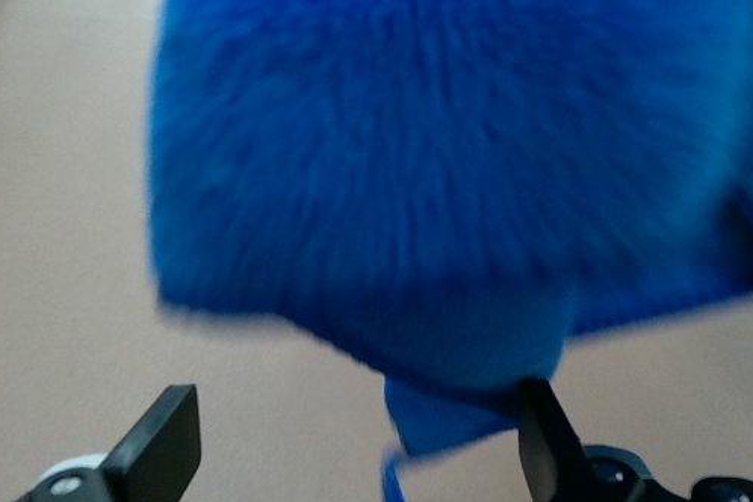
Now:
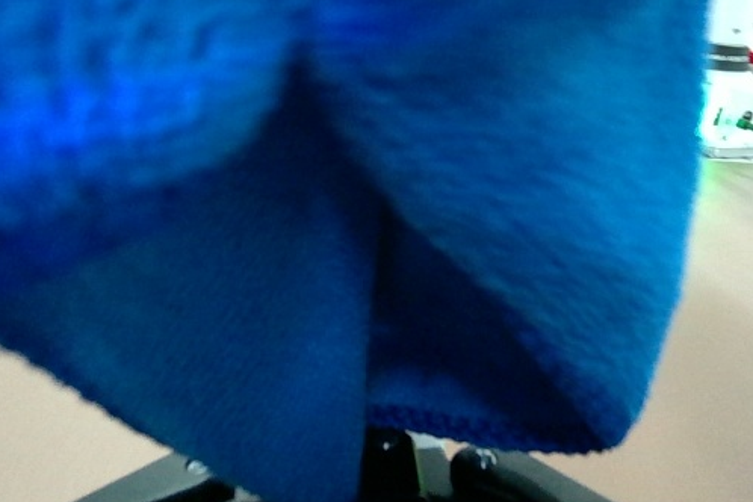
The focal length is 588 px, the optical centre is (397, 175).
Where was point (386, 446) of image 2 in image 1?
on the gripper
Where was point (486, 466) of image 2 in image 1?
on the gripper
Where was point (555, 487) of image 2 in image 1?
on the gripper
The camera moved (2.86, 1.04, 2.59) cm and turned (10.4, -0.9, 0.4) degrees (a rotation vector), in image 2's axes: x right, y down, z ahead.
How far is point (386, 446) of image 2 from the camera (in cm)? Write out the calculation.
Same point in image 1: it moves with the camera, so can't triangulate
Depth by eye ≈ 10.9 cm
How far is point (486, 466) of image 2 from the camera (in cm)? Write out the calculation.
Same point in image 1: it moves with the camera, so can't triangulate
Depth by eye ≈ 10.7 cm
